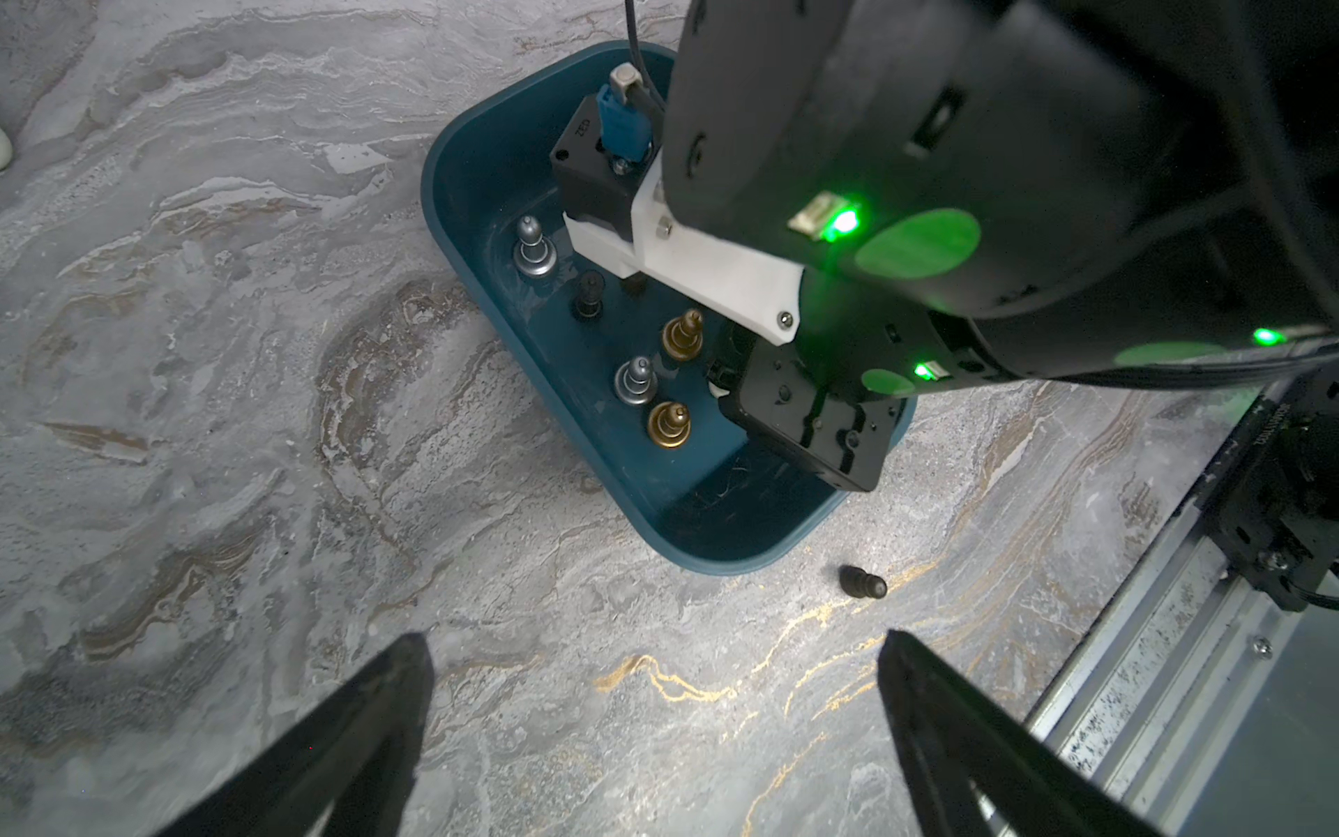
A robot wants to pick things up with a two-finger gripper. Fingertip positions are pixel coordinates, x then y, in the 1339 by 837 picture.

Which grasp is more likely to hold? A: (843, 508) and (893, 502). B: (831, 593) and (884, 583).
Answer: B

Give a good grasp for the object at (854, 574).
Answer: [[849, 523], [866, 647]]

